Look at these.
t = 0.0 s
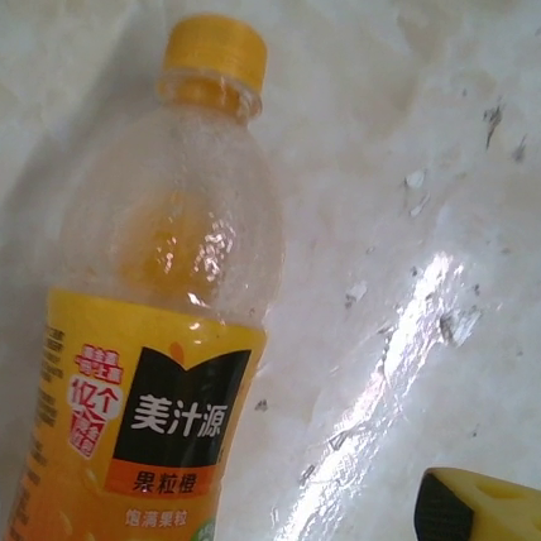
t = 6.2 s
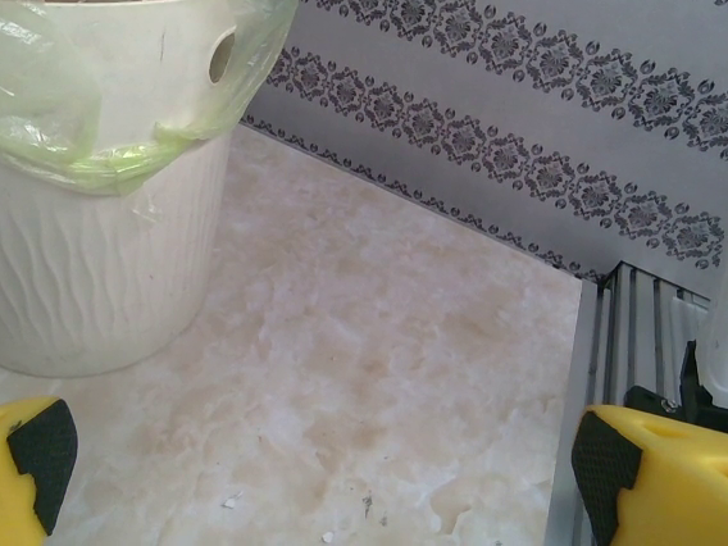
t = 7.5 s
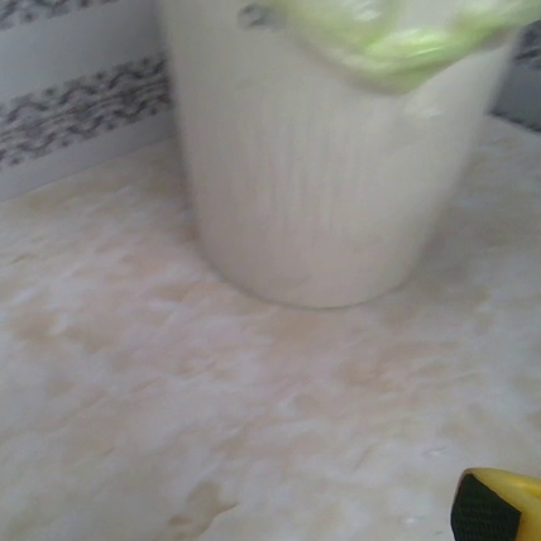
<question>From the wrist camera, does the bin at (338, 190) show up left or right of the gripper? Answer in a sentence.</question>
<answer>To grasp the bin at (338, 190), the jaws have to slide right.</answer>
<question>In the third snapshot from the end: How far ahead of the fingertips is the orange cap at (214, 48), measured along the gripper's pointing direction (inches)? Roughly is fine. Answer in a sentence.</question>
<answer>Along the tool axis, the orange cap at (214, 48) sits beyond the tool tip by 3 in.</answer>
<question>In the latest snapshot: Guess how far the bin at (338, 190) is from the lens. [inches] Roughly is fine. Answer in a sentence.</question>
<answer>The distance between the lens and the bin at (338, 190) is 13 in.</answer>
